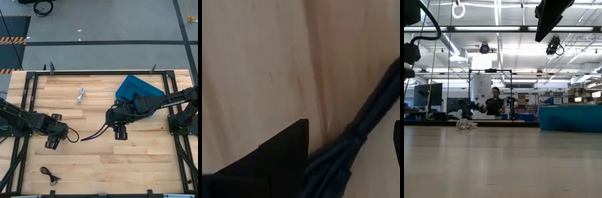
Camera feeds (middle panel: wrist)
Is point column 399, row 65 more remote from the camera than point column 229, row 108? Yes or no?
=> no
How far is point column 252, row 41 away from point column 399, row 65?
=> 0.090 meters
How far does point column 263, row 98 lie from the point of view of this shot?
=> 0.157 meters
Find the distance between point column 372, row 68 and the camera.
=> 0.136 meters
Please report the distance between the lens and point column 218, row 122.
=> 0.169 meters
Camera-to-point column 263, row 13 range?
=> 0.142 meters
